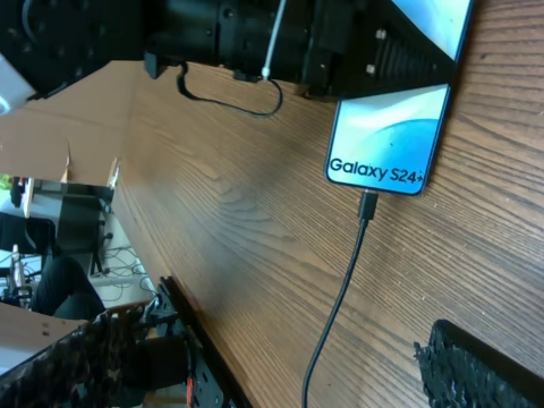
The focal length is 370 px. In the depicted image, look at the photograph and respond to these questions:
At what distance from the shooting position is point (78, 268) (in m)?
2.485

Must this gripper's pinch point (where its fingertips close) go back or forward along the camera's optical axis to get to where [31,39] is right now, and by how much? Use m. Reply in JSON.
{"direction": "forward", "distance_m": 0.087}

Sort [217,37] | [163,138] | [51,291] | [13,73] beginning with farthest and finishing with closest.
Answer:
[51,291] > [163,138] > [217,37] > [13,73]

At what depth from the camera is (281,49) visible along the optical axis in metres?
0.218

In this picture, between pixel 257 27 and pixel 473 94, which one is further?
pixel 473 94

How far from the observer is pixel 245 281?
453 millimetres

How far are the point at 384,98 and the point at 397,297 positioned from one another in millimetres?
154

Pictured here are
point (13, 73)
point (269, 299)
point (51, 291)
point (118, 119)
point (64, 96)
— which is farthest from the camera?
point (51, 291)

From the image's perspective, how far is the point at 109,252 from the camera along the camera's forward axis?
3722mm

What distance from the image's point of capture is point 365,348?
1.011 feet

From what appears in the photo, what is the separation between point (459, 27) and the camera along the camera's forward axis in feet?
0.820

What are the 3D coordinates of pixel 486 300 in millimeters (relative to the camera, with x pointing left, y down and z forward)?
(-141, 64, 237)

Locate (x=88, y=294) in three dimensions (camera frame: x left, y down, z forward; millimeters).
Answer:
(1118, 551, 2266)

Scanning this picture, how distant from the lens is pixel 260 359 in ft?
1.381

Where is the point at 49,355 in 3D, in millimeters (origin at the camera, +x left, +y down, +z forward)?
(43, 29, 71)

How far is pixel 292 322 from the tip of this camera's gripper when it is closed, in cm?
30.0

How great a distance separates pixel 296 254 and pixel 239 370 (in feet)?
0.582

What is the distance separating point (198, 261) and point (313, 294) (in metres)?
0.241

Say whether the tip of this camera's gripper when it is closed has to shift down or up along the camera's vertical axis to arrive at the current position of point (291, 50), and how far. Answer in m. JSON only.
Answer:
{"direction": "up", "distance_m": 0.126}

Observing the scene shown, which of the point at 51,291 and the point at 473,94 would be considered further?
the point at 51,291

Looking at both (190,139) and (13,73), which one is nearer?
(13,73)

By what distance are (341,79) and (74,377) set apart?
206 mm

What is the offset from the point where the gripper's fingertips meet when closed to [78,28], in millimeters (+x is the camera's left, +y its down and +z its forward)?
(100, -124, 93)

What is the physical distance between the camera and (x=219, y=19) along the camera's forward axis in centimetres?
21.4

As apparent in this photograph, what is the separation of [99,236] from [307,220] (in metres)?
3.934

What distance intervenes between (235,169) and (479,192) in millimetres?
309

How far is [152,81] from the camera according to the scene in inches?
30.27
